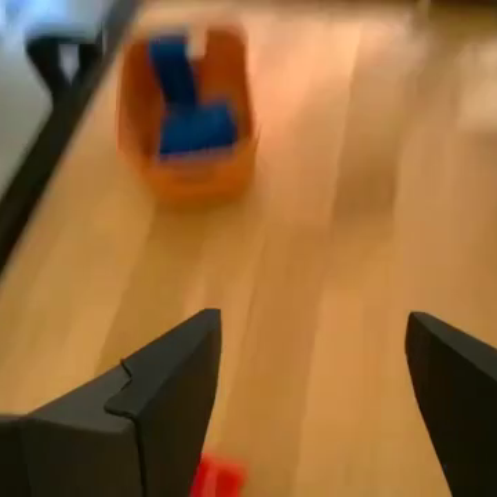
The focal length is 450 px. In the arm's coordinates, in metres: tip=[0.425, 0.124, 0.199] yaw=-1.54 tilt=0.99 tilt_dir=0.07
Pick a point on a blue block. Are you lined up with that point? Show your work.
Blue block: pixel (202, 126)
Spot straight below the gripper: (312, 478)
Offset right in the picture ≈ -0.080 m
Offset up in the picture ≈ 0.260 m
Picture right, in the arm's axes = (cos(yaw), sin(yaw)) = (cos(-1.54), sin(-1.54)) = (0.031, -1.000)
Picture up, in the arm's axes = (-sin(yaw), cos(yaw)) = (1.000, 0.031)
Move = offset right · picture right + offset up · picture up = -0.080 · (0.031, -1.000) + 0.260 · (1.000, 0.031) = (0.258, 0.088) m
New position = tip + move = (0.425, 0.124) + (0.258, 0.088) = (0.683, 0.212) m
Length of the move = √(0.258² + 0.088²) = 0.273 m
Lined up (within 0.02 m)? 0.273 ≥ 0.02, so no
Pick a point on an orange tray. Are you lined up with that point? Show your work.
Orange tray: pixel (205, 177)
Spot straight below the gripper: (312, 478)
Offset right in the picture ≈ -0.069 m
Offset up in the picture ≈ 0.190 m
Picture right, in the arm's axes = (cos(yaw), sin(yaw)) = (cos(-1.54), sin(-1.54)) = (0.031, -1.000)
Picture up, in the arm's axes = (-sin(yaw), cos(yaw)) = (1.000, 0.031)
Move = offset right · picture right + offset up · picture up = -0.069 · (0.031, -1.000) + 0.190 · (1.000, 0.031) = (0.188, 0.075) m
New position = tip + move = (0.425, 0.124) + (0.188, 0.075) = (0.613, 0.199) m
Length of the move = √(0.188² + 0.075²) = 0.202 m
Lined up (within 0.02 m)? 0.202 ≥ 0.02, so no
